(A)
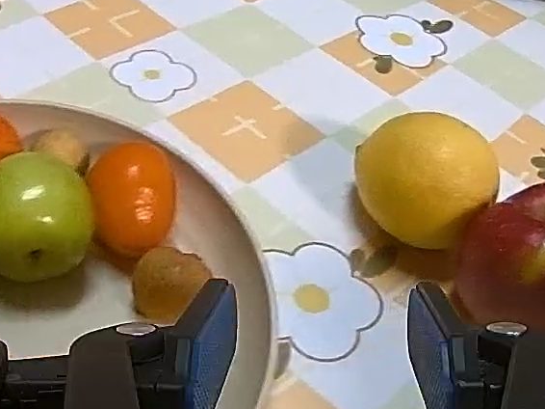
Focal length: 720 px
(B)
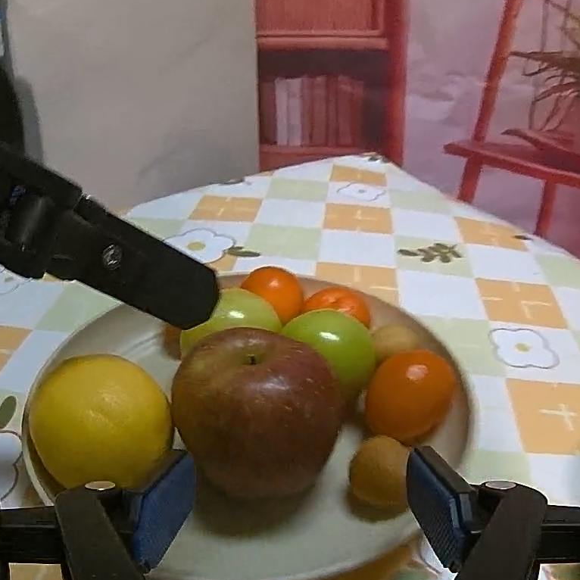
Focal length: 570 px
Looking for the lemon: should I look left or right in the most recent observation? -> left
